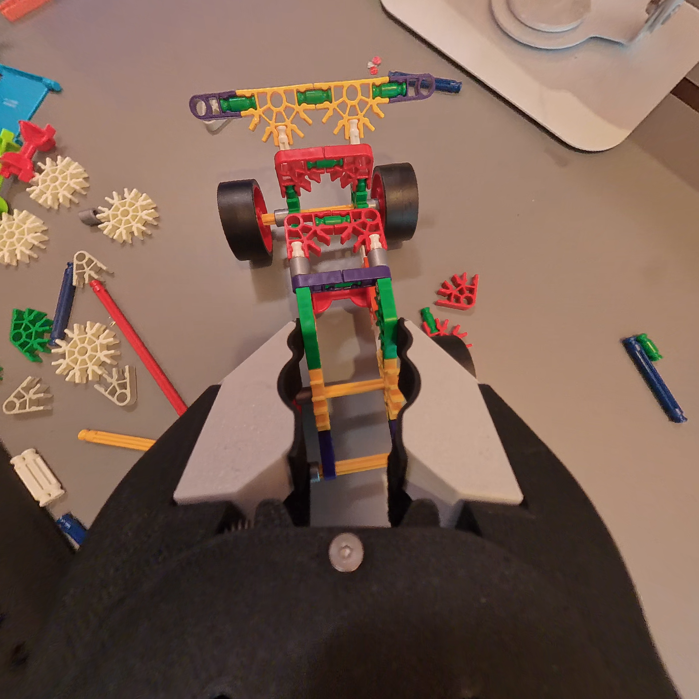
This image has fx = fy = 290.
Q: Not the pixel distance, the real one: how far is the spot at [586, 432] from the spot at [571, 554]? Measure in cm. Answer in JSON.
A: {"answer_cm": 16.0}
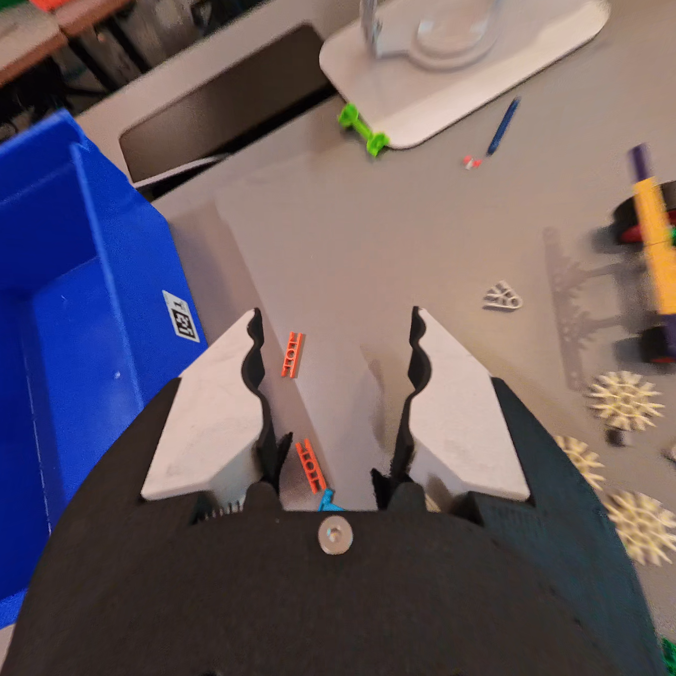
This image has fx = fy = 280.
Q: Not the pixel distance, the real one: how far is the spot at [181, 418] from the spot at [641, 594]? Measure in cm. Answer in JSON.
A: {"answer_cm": 9.7}
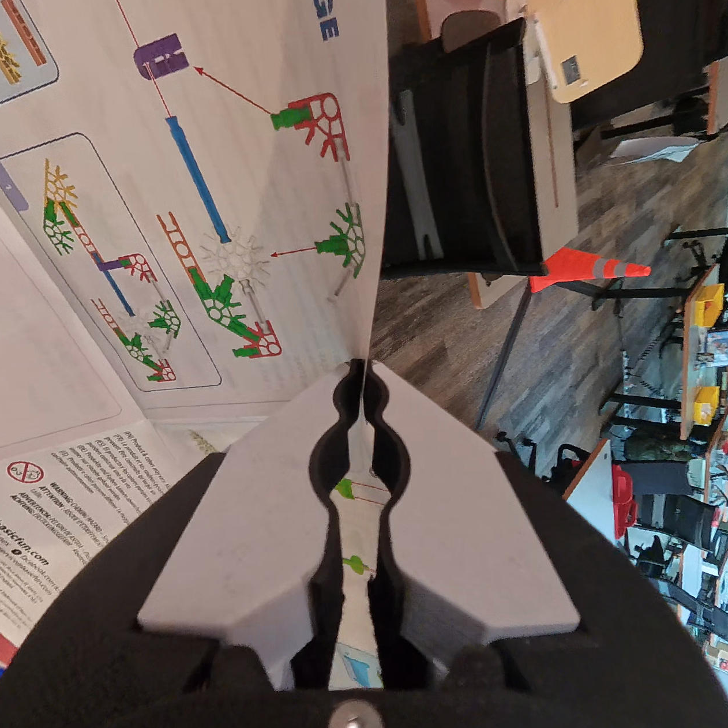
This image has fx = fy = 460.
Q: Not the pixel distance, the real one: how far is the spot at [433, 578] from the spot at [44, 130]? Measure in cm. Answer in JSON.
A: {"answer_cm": 15.3}
